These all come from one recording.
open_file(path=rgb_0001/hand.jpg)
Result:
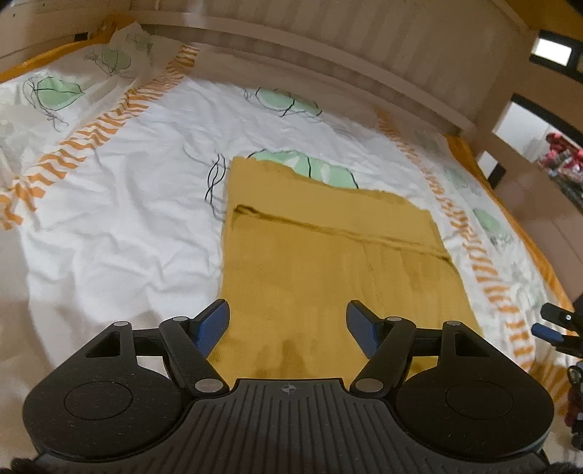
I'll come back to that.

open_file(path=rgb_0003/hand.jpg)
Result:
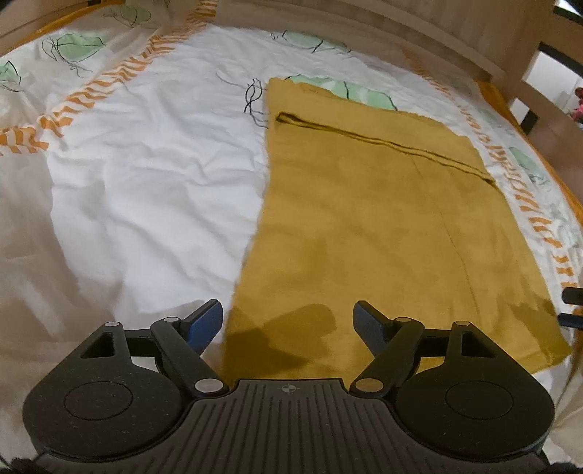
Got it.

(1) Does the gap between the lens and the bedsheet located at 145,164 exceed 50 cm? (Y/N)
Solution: N.
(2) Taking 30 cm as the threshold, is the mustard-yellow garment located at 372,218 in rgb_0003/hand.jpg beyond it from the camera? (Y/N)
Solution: N.
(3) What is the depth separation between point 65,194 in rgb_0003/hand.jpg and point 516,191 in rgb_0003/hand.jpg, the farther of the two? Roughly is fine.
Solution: Around 21 cm.
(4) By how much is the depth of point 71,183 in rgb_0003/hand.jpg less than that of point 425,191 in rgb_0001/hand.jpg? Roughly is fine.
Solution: 41 cm.
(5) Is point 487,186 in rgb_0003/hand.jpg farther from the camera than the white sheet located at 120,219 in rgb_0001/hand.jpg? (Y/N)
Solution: Y.
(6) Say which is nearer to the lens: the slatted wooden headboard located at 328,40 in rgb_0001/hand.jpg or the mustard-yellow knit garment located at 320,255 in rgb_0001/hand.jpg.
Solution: The mustard-yellow knit garment.
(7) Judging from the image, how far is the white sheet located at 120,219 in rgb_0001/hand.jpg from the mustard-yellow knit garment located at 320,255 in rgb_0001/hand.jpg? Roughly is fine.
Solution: Around 24 cm.
